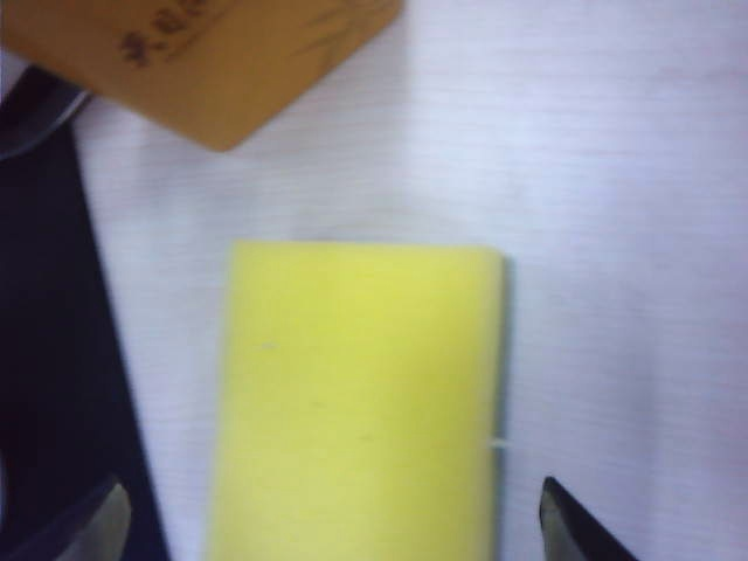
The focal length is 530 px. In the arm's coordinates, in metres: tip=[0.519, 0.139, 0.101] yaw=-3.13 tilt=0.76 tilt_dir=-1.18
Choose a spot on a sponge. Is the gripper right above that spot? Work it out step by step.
Sponge: at (357, 403)
Spot straight below the gripper: (377, 462)
Error right in the picture ≈ -0.005 m
Error up in the picture ≈ 0.013 m
Picture right, in the arm's axes = (cos(yaw), sin(yaw)) = (cos(-3.13), sin(-3.13)) = (-1.000, -0.012)
Picture up, in the arm's axes = (-sin(yaw), cos(yaw)) = (0.012, -1.000)
Move = error right × picture right + error up × picture up = -0.005 × (-1.000, -0.012) + 0.013 × (0.012, -1.000) = (0.005, -0.013) m
New position = tip + move = (0.519, 0.139) + (0.005, -0.013) = (0.524, 0.126) m
Distance to move = √(0.005² + (-0.013)²) = 0.014 m
Lined up (within 0.02 m)? 0.014 < 0.02, so yes
